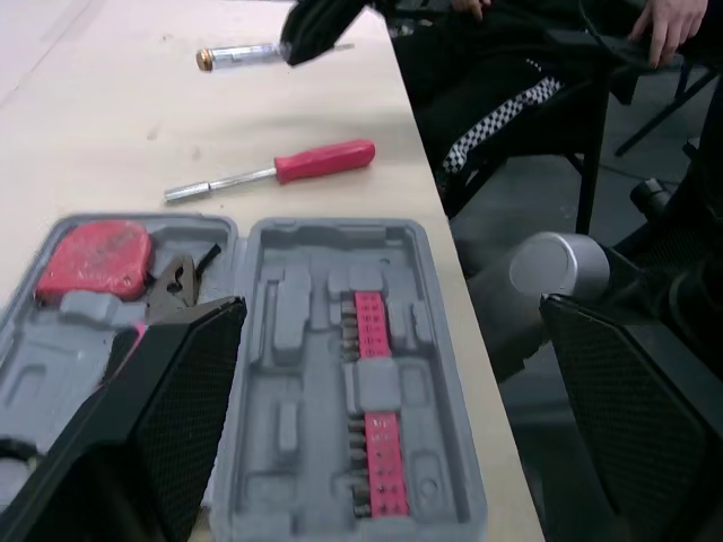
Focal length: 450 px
Tell me the depth offset from the point at (665, 391) to the point at (241, 228). Give it in mm.
265 millimeters.
For the log: distance between the point at (127, 324) and the point at (193, 143) in mm?
206 millimeters.
From where this photo was taken, how far away is the point at (660, 304) in mm?
316 millimeters.
What's the as-the-crow-flies distance from the point at (665, 391) to the point at (71, 228) in mm?
329 millimeters.
Can you tell how far the point at (71, 228) is from the camera in mm?
291 millimeters.
If you measured straight from the point at (223, 258) to the point at (660, 304) with a ruler, what would you get in mm?
306 millimeters.
How far into the scene is the point at (127, 324), counting from the camera in mm?
249 millimeters.
please estimate depth for the point at (193, 143)
Give it in mm.
396 millimeters.
